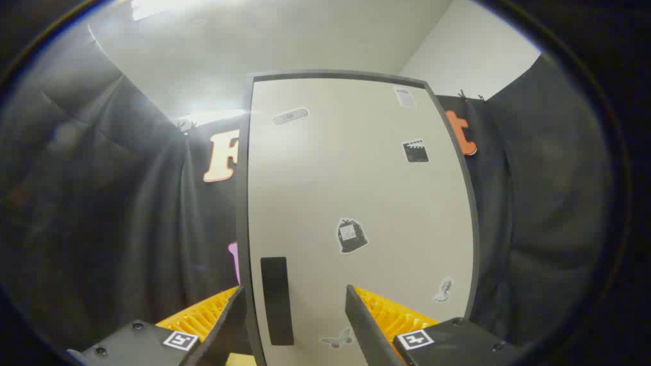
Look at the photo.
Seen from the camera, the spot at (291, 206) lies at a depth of 0.25 metres.
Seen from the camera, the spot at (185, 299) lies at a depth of 0.61 metres.
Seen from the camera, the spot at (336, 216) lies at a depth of 0.25 metres.
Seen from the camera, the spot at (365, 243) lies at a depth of 0.24 metres.
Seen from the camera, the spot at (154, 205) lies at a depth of 0.63 metres.
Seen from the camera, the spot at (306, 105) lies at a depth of 0.31 metres.
